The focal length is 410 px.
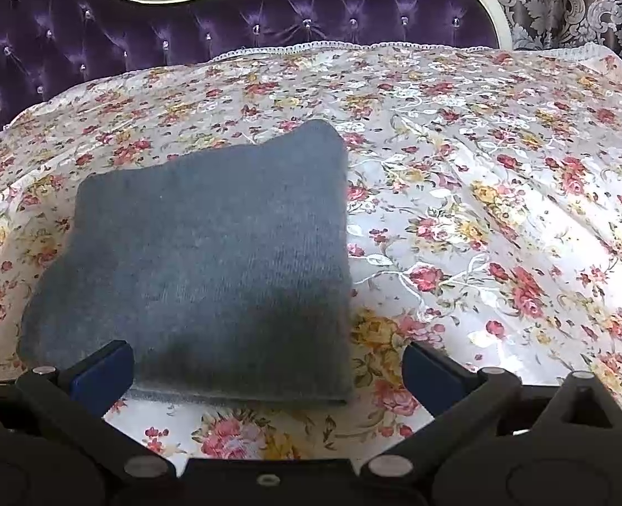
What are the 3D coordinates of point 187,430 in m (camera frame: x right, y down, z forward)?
(-0.061, 0.091, 0.191)

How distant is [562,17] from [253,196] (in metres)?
0.81

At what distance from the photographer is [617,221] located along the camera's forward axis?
32.0 cm

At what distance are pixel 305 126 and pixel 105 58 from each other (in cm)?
60.9

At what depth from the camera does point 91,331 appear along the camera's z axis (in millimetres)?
192

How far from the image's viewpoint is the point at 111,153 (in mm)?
443

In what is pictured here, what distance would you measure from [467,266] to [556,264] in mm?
112

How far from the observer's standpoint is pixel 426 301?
0.795ft

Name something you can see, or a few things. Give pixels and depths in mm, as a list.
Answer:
- floral cloth (516, 219): 331 mm
- purple tufted sofa (54, 29): 637 mm

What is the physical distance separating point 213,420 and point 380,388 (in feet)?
0.28

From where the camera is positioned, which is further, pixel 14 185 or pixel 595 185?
pixel 14 185

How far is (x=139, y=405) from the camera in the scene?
0.20 meters

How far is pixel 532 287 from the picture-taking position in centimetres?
25.6

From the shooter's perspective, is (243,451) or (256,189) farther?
(256,189)

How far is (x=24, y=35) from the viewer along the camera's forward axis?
0.61 m

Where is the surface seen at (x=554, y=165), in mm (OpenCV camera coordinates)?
(244, -85, 355)

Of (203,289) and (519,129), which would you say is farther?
(519,129)

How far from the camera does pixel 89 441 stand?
0.06m
